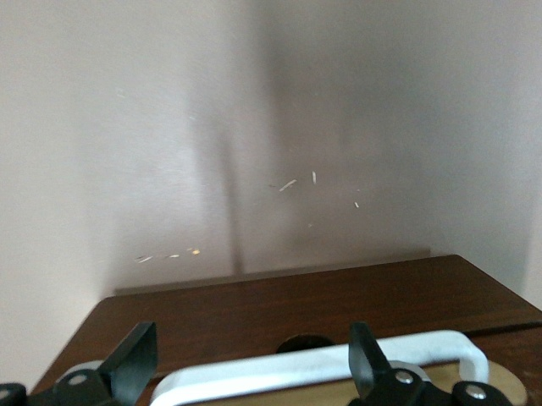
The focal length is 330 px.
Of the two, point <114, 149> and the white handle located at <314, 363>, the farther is point <114, 149>.
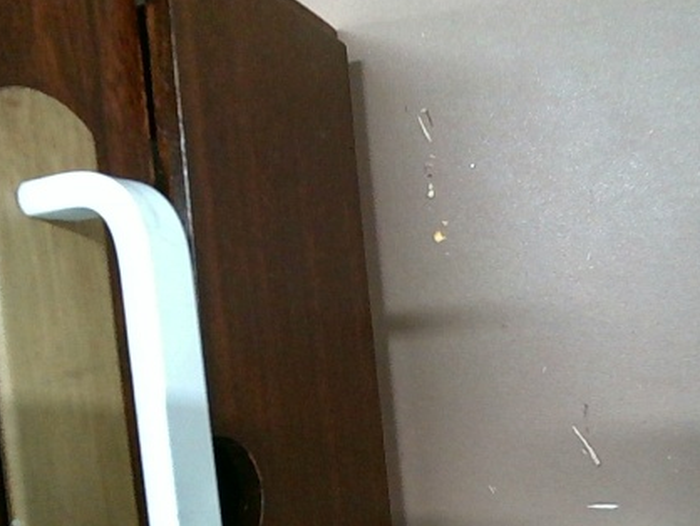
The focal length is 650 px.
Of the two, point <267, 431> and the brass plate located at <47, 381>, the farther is point <267, 431>.
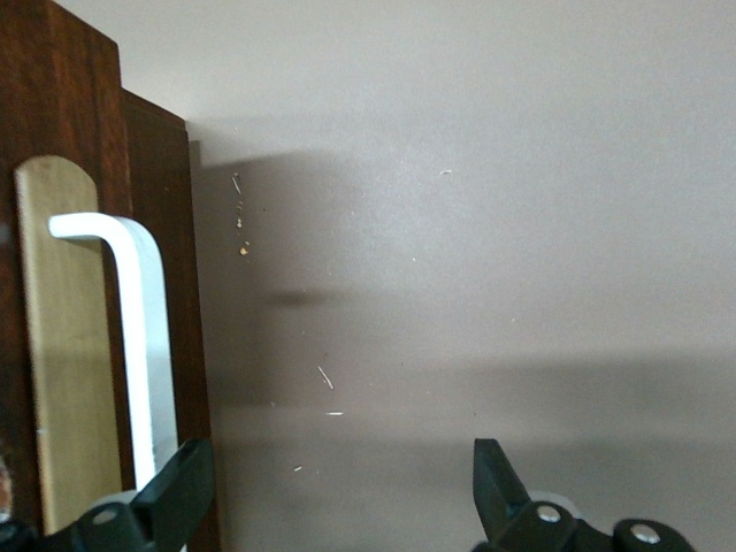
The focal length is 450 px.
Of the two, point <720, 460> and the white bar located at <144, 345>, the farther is point <720, 460>.
